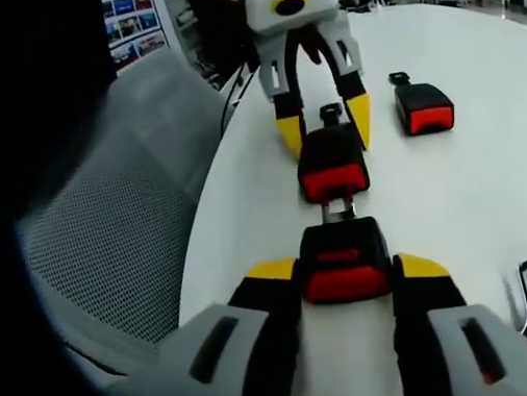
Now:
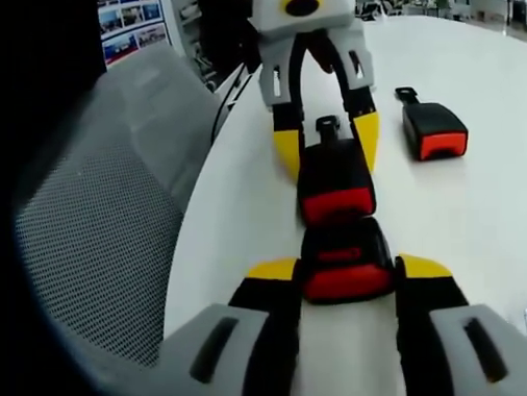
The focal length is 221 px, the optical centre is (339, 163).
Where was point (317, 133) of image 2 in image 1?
[320, 120]
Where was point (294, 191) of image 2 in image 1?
[295, 168]
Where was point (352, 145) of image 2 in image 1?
[349, 126]
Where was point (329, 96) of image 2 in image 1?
[328, 85]
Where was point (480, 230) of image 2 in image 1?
[470, 194]
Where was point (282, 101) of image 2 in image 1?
[282, 92]
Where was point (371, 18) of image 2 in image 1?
[367, 9]
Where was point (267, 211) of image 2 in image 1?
[273, 189]
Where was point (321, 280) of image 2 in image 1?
moved
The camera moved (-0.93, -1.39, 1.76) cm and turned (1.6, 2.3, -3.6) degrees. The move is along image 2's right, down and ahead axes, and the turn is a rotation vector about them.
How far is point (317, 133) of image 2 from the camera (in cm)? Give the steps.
Same point in image 1: (320, 120)
Lens distortion: small
Corrected for the turn = (320, 120) rotated by (-1.6, -2.3, 3.6) degrees = (314, 125)
Parallax in y = 125 − 133 = -8 px, too small to triangulate
Depth ≈ 24.2 cm
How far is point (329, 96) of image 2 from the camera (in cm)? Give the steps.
Same point in image 1: (328, 85)
Lens distortion: small
Corrected for the turn = (328, 85) rotated by (-1.6, -2.3, 3.6) degrees = (324, 91)
Parallax in x = 324 − 329 = -5 px, too small to triangulate
Depth ≈ 31.5 cm
